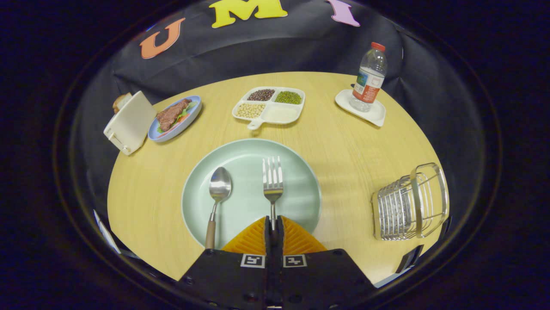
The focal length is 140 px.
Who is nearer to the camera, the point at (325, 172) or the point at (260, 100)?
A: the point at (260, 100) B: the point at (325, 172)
B
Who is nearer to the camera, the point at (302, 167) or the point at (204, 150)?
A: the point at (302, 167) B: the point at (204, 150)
A
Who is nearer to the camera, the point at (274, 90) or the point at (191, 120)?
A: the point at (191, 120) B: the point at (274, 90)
A
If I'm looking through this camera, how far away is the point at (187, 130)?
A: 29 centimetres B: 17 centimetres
A
